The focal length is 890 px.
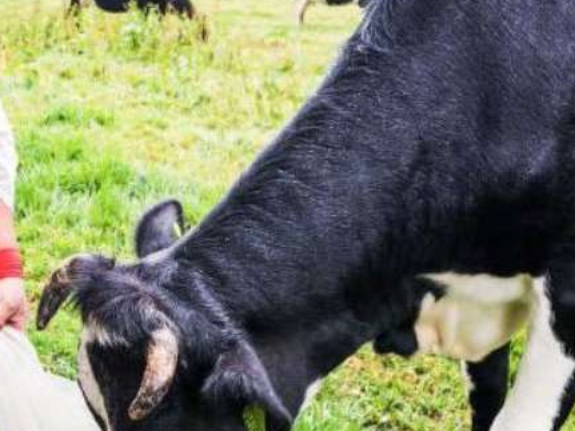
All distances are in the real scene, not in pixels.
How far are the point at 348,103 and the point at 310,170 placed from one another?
21 cm

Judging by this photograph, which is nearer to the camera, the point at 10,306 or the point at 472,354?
the point at 10,306

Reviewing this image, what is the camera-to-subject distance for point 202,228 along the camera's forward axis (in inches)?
79.6

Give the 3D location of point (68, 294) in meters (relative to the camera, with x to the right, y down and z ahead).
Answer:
(-0.46, 0.17, 1.88)

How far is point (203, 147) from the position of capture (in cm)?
729

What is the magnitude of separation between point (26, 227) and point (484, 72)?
138 inches

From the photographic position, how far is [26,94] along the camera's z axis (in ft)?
28.9

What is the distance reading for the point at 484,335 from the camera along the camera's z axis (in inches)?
97.6

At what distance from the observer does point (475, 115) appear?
6.97 feet

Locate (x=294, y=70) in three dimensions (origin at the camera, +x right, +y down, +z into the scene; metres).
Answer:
(0.08, -1.90, 11.74)

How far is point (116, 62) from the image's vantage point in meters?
11.2

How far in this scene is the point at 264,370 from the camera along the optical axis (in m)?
1.90

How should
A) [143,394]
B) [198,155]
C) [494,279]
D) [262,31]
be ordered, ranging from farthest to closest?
[262,31] > [198,155] > [494,279] > [143,394]

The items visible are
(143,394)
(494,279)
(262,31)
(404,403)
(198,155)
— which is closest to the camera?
(143,394)

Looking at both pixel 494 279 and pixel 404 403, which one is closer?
pixel 494 279

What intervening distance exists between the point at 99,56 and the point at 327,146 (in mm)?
9571

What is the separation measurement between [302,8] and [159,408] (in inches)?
782

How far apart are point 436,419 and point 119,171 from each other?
3.07 meters

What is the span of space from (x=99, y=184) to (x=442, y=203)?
159 inches

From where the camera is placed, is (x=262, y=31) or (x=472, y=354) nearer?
(x=472, y=354)

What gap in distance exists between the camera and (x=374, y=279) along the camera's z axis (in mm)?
2123

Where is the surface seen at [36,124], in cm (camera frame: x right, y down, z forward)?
(-210, -76, 747)

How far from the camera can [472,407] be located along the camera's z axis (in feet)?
9.78
